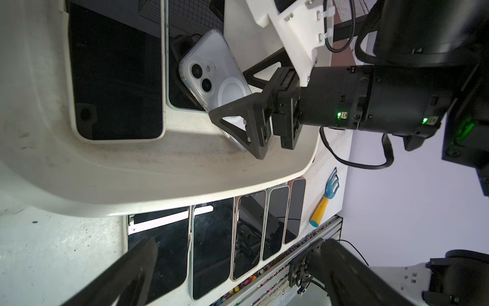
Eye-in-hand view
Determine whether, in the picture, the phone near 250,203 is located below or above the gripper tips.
above
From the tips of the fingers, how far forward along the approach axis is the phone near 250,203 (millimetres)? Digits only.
177
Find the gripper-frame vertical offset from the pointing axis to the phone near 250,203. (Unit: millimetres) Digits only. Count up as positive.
-134
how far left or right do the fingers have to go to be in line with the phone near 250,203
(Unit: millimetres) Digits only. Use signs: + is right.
+18
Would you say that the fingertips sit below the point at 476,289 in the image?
no
